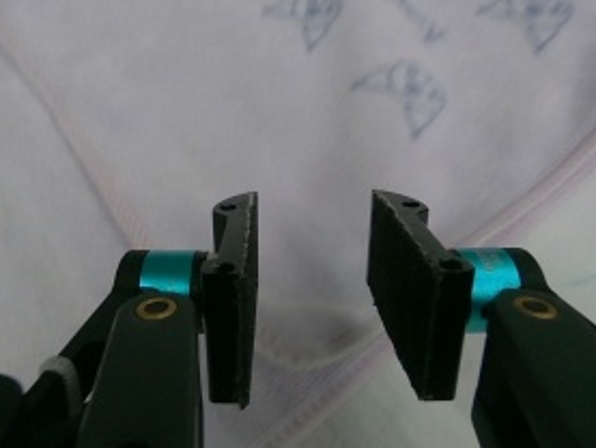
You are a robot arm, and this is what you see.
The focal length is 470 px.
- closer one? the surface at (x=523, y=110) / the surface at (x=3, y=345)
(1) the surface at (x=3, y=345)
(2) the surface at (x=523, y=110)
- 1
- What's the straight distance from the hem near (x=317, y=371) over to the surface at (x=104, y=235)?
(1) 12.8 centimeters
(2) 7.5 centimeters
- 2
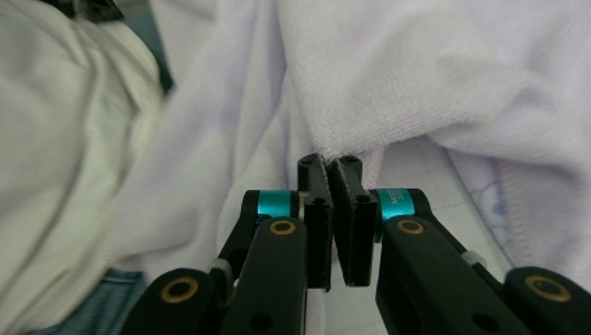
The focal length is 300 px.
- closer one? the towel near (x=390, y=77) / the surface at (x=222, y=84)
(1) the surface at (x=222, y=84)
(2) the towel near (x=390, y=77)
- 2
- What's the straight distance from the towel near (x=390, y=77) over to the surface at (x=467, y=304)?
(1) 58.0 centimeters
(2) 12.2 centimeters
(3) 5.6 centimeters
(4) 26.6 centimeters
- 2
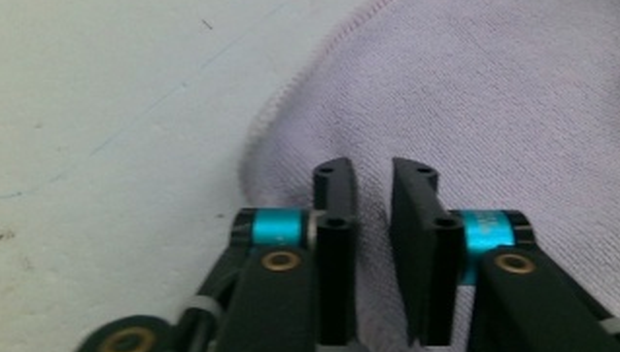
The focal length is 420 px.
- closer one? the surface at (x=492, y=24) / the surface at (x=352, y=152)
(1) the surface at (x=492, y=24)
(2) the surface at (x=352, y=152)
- 2
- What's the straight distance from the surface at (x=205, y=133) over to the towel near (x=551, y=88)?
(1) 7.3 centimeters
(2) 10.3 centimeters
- 2
